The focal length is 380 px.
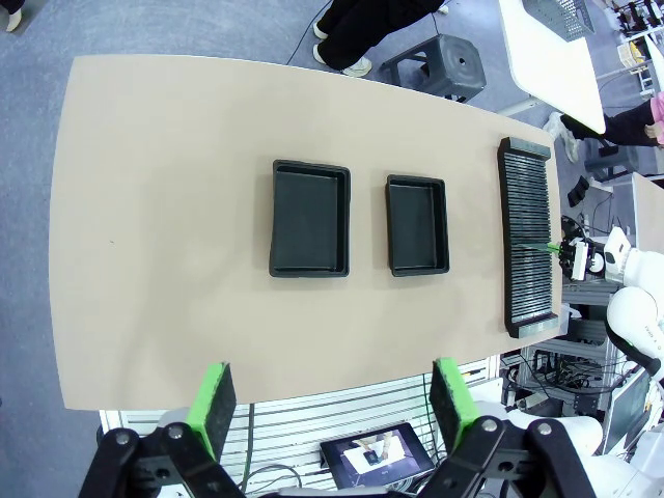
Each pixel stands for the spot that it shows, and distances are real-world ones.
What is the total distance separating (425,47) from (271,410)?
1.552 m

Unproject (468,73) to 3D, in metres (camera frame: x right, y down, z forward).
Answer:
(0.602, -0.802, 1.451)

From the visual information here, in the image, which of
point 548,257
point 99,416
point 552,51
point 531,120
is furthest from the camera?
point 531,120

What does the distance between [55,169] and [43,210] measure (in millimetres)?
942

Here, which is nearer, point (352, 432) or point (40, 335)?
point (352, 432)

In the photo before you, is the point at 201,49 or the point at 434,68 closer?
the point at 201,49

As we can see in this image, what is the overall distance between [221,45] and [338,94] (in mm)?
1064

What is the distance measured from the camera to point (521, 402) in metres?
1.983

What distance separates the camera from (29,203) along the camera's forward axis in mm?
1098

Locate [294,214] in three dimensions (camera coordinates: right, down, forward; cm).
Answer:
(-6.5, -6.7, 62.9)

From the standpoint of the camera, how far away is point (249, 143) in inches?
23.60

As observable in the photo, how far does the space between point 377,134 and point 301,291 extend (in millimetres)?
333

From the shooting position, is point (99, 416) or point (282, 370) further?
point (99, 416)

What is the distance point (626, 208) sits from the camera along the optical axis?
2924mm

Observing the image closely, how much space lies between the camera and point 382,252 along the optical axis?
69.9 cm

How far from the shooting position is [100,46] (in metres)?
1.178

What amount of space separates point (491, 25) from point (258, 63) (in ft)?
7.685

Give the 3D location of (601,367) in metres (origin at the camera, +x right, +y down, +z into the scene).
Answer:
(1.384, 0.587, 1.510)

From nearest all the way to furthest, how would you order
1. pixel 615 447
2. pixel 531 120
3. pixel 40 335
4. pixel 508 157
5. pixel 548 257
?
pixel 508 157 → pixel 548 257 → pixel 40 335 → pixel 615 447 → pixel 531 120

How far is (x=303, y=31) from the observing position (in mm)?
1544

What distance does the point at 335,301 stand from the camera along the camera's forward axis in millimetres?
659

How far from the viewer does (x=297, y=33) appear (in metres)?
1.530

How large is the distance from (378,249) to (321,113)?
273mm
